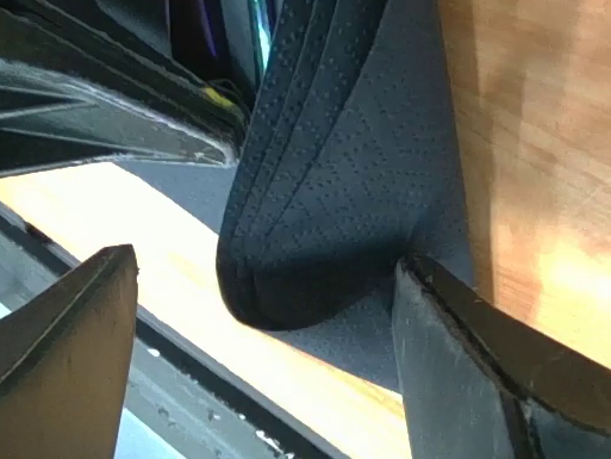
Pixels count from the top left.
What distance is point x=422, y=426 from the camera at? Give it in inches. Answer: 4.9
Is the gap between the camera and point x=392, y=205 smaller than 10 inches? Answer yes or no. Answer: yes
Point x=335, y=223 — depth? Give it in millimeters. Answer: 163
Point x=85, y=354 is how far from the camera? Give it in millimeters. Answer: 112
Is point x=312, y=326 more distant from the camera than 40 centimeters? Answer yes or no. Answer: no
